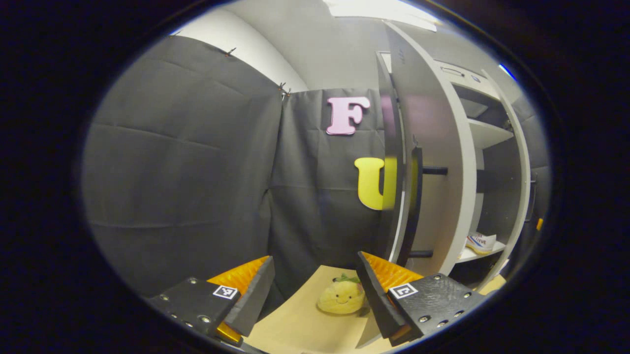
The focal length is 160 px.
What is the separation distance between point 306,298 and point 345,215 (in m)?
0.614

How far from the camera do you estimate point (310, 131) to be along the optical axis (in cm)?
106.7

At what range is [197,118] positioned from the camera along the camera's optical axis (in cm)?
48.3

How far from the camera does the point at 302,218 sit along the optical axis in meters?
1.003

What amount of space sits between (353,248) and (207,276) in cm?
88.9

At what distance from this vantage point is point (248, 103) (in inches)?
30.97

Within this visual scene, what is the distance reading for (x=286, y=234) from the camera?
1.001 meters

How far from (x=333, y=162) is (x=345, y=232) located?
1.700 feet

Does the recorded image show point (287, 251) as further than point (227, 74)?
Yes

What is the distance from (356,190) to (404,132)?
0.660m

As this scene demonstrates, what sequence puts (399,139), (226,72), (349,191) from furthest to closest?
1. (349,191)
2. (226,72)
3. (399,139)

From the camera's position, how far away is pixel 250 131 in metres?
0.840

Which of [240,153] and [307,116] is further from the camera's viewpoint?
[307,116]

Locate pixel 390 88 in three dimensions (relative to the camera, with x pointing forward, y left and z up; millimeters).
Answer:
(352, -224, 306)

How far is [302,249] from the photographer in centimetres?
98.1

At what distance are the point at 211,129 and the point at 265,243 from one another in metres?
0.848

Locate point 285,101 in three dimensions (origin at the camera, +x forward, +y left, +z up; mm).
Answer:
(1138, 238, 734)

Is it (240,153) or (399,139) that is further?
(240,153)

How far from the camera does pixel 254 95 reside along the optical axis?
2.688 ft

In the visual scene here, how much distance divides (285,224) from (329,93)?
3.867 feet

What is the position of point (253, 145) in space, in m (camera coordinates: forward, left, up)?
(0.871, 0.363, 0.231)

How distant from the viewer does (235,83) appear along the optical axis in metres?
0.646

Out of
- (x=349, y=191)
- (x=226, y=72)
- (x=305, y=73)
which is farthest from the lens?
(x=305, y=73)
